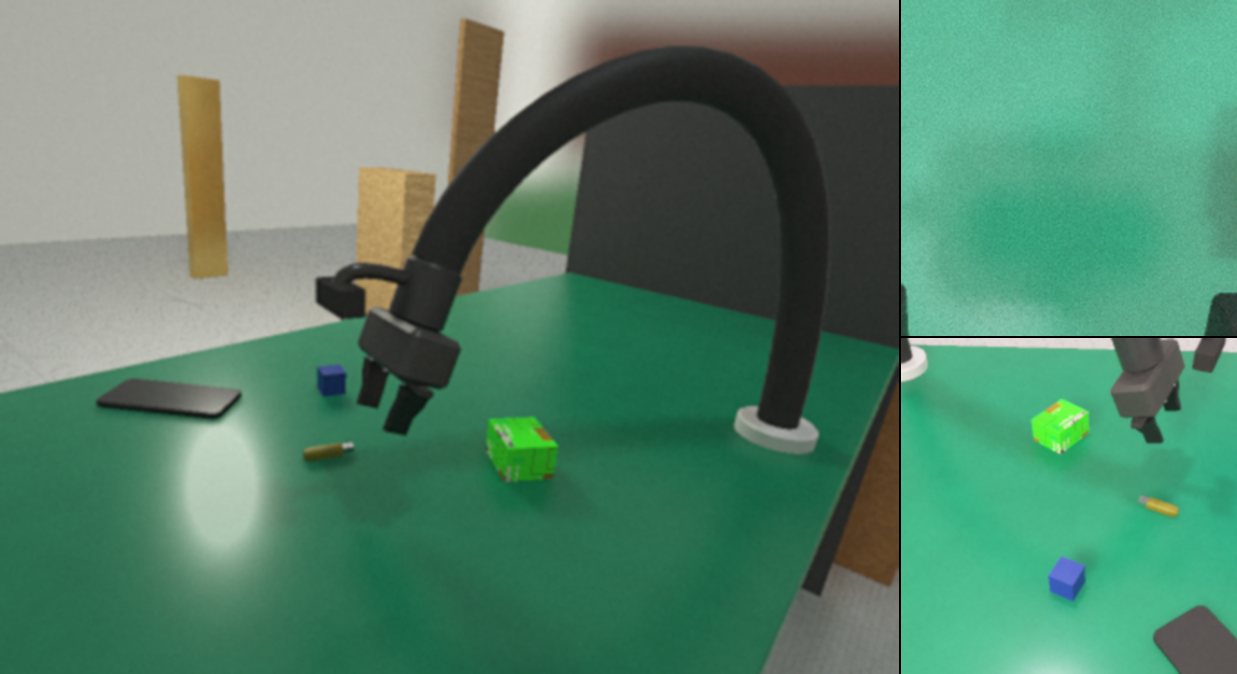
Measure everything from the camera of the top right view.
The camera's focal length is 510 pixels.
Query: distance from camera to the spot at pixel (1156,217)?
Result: 17.9 centimetres
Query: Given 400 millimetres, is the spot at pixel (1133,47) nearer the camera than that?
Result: Yes
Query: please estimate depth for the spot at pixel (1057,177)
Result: 17.7 centimetres
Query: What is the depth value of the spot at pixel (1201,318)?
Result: 18.2 centimetres
